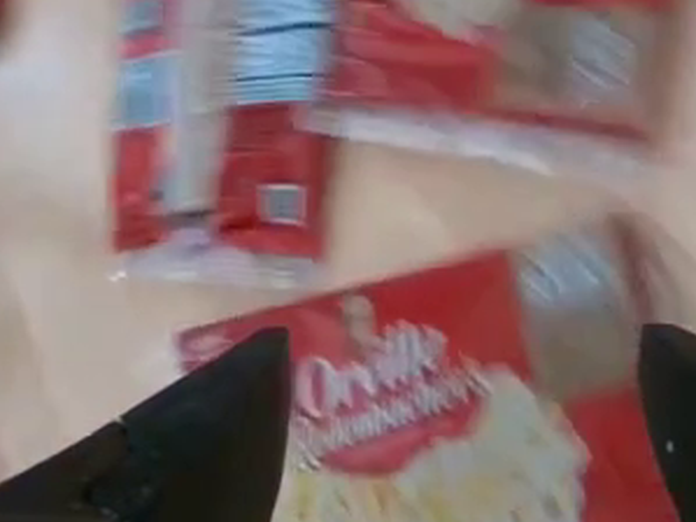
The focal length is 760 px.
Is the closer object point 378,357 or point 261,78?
point 378,357

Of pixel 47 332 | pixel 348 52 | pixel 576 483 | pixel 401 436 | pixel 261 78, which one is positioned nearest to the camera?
pixel 576 483

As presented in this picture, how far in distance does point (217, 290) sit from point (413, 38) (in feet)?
0.374

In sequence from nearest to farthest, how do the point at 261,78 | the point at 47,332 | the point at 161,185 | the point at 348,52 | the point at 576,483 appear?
the point at 576,483 → the point at 348,52 → the point at 261,78 → the point at 161,185 → the point at 47,332

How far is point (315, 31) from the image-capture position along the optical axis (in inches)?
9.52

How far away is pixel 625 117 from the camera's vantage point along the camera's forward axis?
17.8cm

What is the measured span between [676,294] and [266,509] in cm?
12.6

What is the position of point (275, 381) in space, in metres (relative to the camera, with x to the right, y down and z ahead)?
(-0.009, 0.015, 0.094)

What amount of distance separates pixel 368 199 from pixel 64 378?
0.548 ft

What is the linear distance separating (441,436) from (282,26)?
14.1 cm

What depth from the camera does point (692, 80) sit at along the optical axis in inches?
7.10

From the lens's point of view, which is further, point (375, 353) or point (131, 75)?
point (131, 75)

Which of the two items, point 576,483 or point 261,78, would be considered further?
point 261,78

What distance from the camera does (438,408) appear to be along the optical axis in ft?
0.657

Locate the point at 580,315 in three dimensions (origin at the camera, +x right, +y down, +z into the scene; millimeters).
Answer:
(57, 13, 183)

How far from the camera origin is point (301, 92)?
0.796 ft

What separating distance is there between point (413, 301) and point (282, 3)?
0.371ft

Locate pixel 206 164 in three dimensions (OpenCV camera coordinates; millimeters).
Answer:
(-49, -34, 265)

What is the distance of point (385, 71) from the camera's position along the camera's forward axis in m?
0.222

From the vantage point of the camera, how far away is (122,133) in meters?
0.293

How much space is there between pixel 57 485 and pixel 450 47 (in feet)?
0.569

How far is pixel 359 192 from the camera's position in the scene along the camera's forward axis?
239 millimetres

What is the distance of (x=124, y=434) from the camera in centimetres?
7.3
